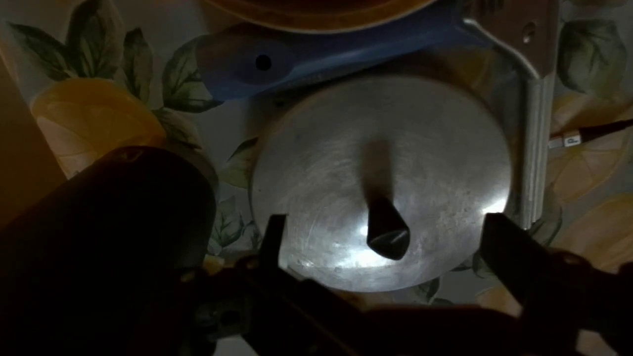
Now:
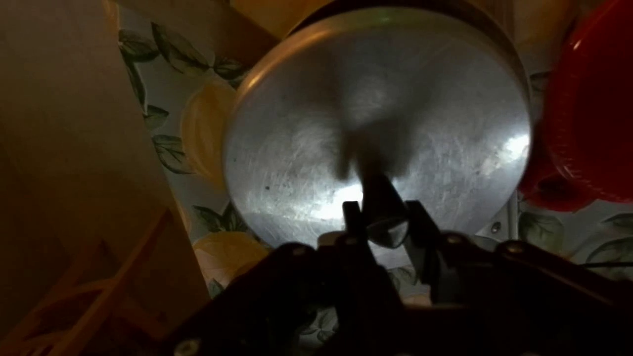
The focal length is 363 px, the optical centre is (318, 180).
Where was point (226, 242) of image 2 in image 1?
[83, 101]
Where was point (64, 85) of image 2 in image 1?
out of view
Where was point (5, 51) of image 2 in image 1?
out of view
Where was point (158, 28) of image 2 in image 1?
out of view
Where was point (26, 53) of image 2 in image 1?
out of view
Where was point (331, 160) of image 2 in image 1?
moved
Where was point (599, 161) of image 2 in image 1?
out of view
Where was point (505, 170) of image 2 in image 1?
moved
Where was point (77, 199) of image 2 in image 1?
out of view
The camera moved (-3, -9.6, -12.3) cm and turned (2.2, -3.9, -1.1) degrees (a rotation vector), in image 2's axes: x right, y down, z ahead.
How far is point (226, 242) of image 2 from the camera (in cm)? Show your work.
In image 1: (83, 101)
Lens distortion: small
With the camera's turn undone = (83, 101) rotated by (-2.2, 3.9, 1.1) degrees = (120, 114)
Parallax in y = 114 − 242 = -128 px
Pixels from centre = 114 − 180 = -66 px
Depth = (focal length × move down − pixels from centre × move ahead) / parallax = (363 × (-9.6) − (-66) × (-12.3)) / (-128) = (-3484.8 − 811.8) / (-128) = -4296.6 / (-128) = 33.6 cm
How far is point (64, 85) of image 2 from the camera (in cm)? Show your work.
In image 1: out of view, so can't triangulate
Estimated depth ≈ 103.9 cm
